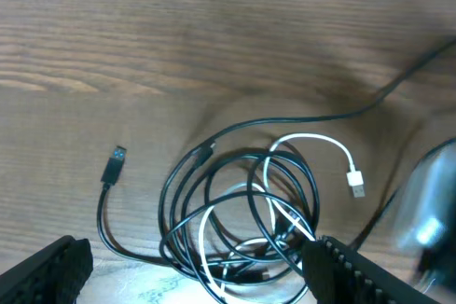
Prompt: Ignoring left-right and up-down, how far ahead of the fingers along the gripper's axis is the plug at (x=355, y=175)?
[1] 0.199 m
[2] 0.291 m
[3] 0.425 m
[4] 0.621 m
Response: [1]

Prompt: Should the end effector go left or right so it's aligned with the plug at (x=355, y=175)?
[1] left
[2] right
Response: [2]

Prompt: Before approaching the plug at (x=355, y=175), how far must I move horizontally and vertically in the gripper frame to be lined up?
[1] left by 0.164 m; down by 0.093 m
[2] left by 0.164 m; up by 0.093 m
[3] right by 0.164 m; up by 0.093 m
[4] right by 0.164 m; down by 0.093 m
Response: [4]

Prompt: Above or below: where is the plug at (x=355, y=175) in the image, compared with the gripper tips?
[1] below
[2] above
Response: [2]

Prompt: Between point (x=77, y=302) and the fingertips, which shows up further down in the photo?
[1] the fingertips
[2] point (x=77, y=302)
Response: [2]

